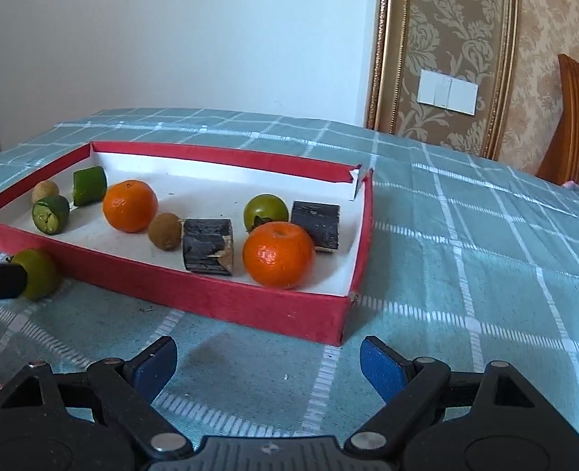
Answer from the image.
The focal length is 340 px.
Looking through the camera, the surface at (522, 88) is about 77 cm away.
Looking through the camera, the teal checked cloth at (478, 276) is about 24 cm away.
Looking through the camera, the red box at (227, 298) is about 17 cm away.
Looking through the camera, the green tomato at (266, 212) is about 23 cm away.
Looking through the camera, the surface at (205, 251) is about 20 cm away.
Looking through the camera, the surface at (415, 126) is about 80 cm away.
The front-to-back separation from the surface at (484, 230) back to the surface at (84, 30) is 41 cm.
